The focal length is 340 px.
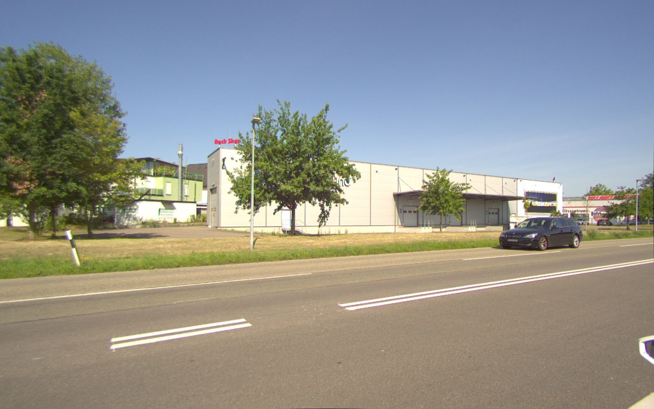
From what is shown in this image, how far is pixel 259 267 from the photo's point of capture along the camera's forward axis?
9.41 m

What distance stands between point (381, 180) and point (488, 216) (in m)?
25.1

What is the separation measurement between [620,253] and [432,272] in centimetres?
906

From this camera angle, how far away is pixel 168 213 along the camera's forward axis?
1798 inches

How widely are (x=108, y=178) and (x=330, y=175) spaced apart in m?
13.5

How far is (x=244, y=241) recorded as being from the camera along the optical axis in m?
15.8

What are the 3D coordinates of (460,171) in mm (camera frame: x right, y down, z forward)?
(21940, -5752, 56090)

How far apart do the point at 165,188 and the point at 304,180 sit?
4107 centimetres

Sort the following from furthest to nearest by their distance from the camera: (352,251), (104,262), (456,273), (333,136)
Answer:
(333,136), (352,251), (104,262), (456,273)

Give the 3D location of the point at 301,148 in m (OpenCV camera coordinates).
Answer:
(-1.60, -3.24, 19.26)

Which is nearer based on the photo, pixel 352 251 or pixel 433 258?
pixel 433 258

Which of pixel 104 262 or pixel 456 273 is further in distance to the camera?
pixel 104 262

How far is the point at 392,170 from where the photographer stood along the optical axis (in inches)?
1914

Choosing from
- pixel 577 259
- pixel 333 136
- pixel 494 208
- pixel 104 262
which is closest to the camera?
pixel 104 262

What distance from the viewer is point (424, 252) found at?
42.0 feet

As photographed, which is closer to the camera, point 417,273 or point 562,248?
point 417,273

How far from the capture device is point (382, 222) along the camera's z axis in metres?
47.5

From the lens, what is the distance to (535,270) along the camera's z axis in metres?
8.22

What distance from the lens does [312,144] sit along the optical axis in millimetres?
20488

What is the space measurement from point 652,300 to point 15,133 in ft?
69.2

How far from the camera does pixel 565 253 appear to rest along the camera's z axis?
12188 mm

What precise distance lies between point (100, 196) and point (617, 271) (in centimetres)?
2771

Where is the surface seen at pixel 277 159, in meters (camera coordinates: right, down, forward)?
(-3.12, -2.76, 20.27)
